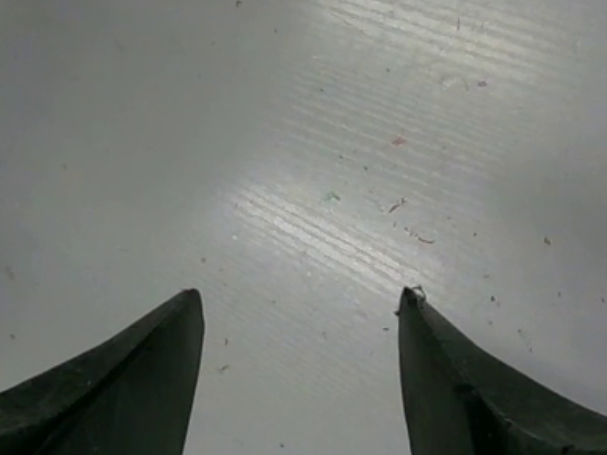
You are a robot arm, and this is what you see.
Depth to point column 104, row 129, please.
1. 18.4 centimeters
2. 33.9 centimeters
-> 2. 33.9 centimeters
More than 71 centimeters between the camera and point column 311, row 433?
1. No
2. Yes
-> 1. No
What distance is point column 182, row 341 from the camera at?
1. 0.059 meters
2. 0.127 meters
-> 2. 0.127 meters
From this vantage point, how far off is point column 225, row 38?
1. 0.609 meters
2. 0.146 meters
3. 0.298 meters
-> 3. 0.298 meters
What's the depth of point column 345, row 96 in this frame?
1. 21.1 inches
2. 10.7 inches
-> 2. 10.7 inches
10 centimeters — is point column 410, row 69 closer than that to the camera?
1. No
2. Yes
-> 1. No
